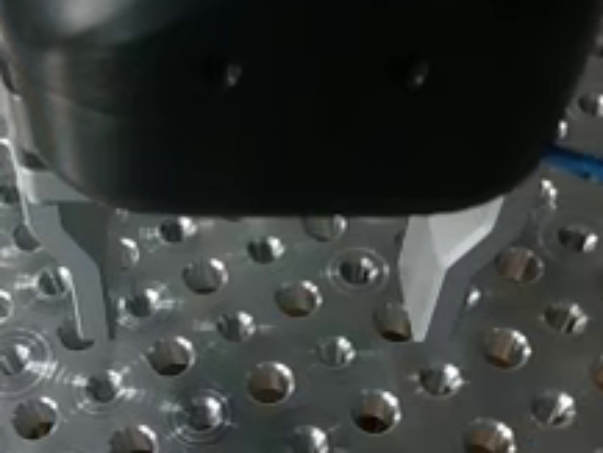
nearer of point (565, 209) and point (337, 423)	Point (337, 423).
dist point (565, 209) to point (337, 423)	7 centimeters.
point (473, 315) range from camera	17 centimeters.
